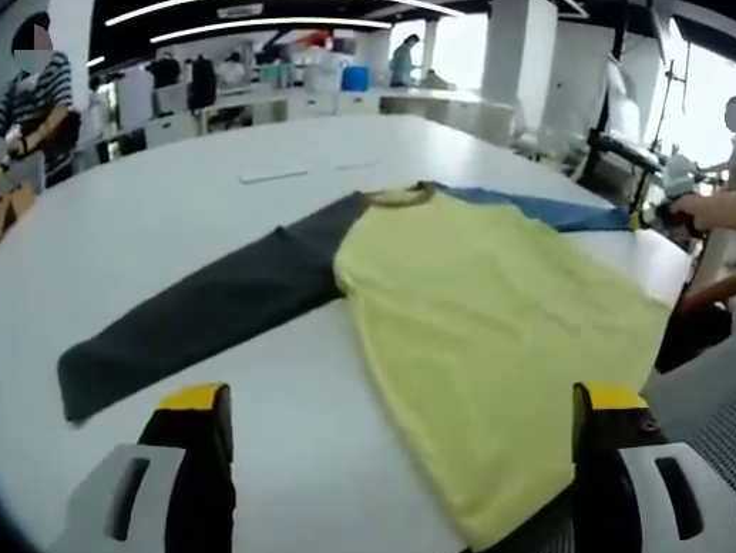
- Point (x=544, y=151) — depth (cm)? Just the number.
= 272.0
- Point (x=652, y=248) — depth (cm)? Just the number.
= 37.0
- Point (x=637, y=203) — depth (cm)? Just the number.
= 126.1
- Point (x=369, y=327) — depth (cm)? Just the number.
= 25.1
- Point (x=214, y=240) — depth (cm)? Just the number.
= 34.7
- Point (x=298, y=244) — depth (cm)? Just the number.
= 34.3
